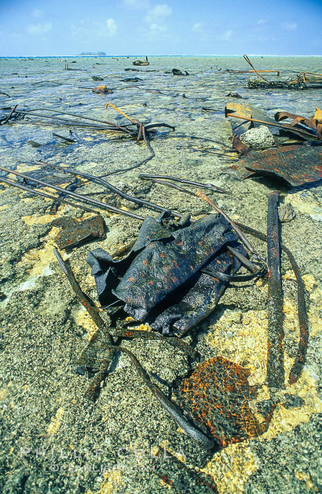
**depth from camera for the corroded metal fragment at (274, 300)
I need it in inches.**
48.0 inches

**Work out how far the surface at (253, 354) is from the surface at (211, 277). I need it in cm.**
33.9 centimeters

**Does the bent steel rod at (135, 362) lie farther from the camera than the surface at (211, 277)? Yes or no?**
no

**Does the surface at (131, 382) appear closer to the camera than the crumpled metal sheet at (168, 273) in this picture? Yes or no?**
yes

